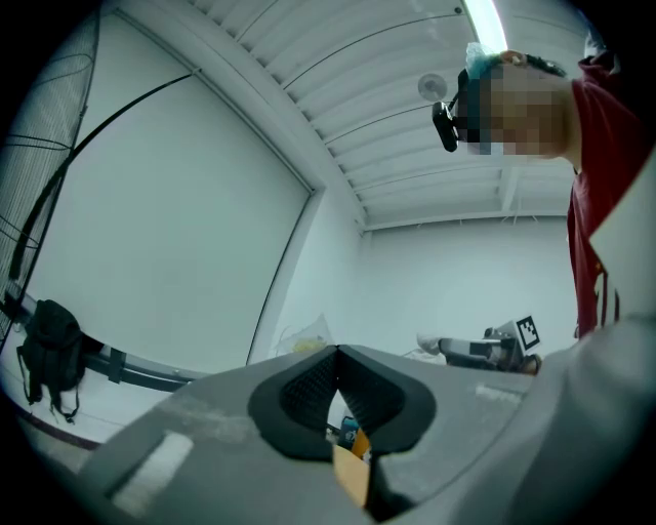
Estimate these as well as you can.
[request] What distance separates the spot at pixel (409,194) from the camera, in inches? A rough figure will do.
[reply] ~68 inches
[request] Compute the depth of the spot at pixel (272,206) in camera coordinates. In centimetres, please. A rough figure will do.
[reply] ~128 centimetres
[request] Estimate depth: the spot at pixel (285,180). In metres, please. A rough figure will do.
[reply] ~1.40 metres
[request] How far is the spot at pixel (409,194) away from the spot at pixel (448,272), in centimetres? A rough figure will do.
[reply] ~106 centimetres
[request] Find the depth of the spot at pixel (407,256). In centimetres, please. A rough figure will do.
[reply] ~187 centimetres
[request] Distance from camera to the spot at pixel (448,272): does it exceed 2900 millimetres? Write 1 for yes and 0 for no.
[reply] 0
